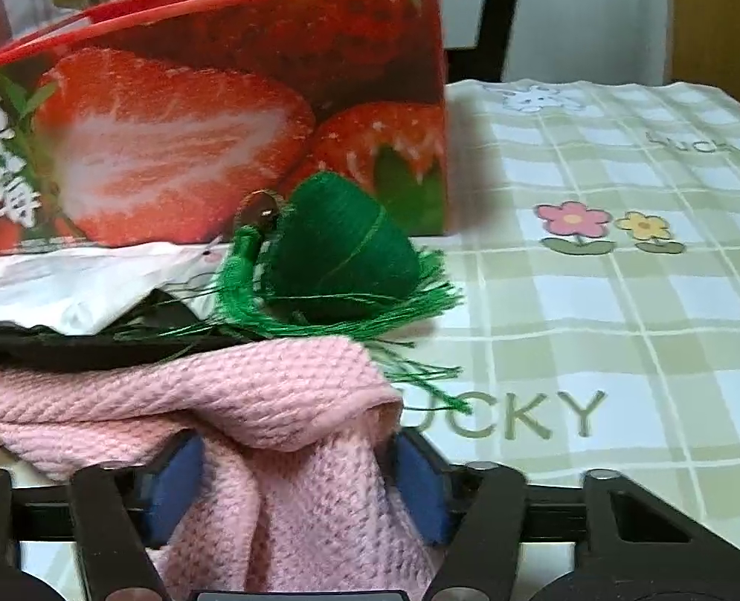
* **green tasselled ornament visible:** Yes.
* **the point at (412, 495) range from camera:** 10.8 cm.
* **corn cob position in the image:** Not in view.
